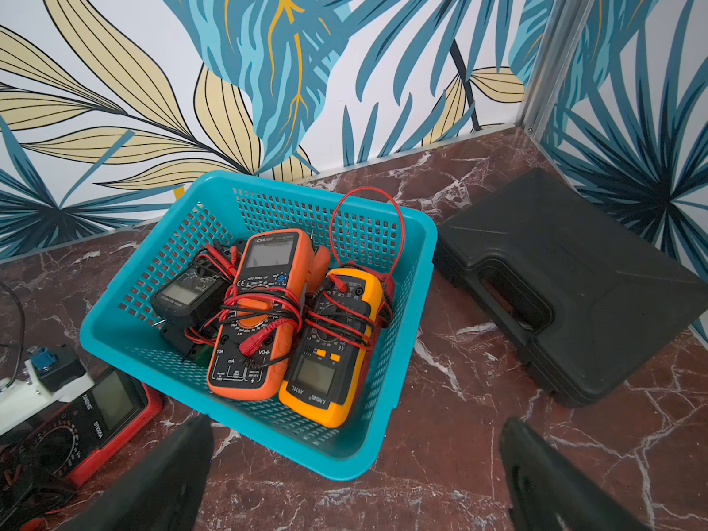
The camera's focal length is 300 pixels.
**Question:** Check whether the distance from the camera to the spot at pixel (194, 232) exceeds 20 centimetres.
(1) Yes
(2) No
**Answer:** 1

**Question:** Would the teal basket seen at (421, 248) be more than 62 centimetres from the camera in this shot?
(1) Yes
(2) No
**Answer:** 2

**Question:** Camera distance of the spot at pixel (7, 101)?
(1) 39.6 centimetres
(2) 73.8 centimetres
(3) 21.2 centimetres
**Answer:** 1

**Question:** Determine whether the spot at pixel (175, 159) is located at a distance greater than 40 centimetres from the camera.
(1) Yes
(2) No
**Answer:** 1

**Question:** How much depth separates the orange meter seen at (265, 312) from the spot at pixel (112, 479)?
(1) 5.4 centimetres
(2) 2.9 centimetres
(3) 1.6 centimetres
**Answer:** 1

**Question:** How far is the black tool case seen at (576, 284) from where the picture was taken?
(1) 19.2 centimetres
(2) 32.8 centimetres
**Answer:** 2

